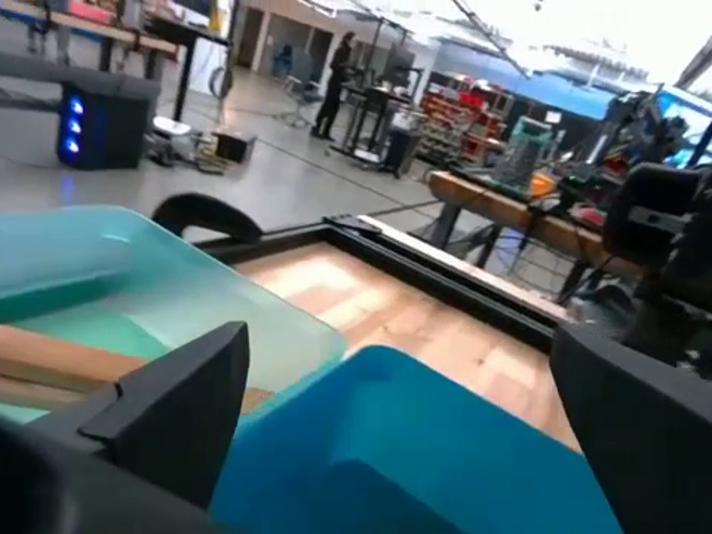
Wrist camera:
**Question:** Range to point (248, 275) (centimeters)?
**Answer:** 42.8 centimeters

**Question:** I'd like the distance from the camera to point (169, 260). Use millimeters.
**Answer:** 301 millimeters

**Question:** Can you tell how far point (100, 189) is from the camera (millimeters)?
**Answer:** 2507 millimeters

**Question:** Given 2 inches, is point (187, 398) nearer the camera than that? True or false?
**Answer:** false

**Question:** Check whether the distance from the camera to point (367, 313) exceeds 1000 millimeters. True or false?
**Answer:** false

